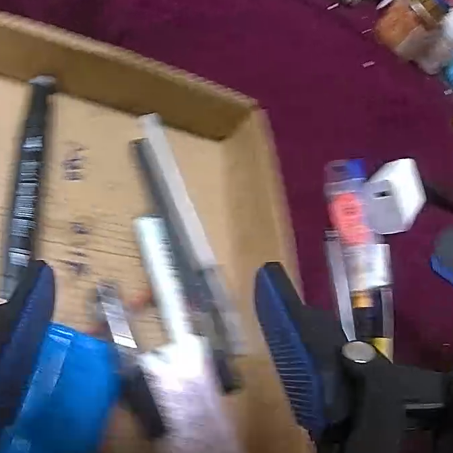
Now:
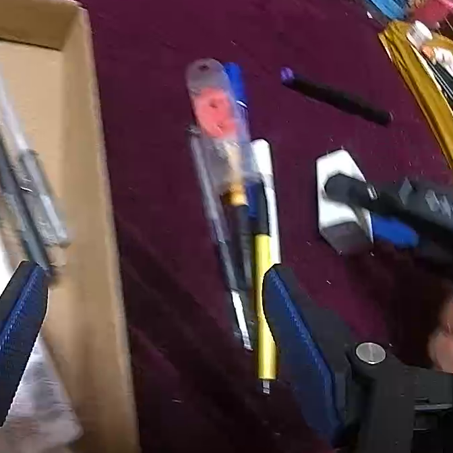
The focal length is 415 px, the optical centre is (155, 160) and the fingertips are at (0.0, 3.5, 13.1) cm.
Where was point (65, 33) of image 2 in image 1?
[233, 127]
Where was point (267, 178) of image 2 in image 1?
[387, 283]
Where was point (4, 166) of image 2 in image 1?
[191, 280]
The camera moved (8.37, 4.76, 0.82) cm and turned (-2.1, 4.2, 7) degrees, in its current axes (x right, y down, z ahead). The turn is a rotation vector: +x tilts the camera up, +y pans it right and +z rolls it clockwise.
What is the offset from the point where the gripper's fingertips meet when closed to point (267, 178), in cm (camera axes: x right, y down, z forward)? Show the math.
Same point in image 1: (387, 283)
Lens distortion: too large to triangulate
Depth ≈ 26.9 cm
Right of the camera ≈ 7.5 cm
Down from the camera ≈ 1.2 cm
From the fingertips = (right, down, depth) − fingertips = (7.5, 1.2, 26.9) − (0.0, 3.5, 13.1) = (7.5, -2.3, 13.8) cm
Would closing now pinch that exact spot? no
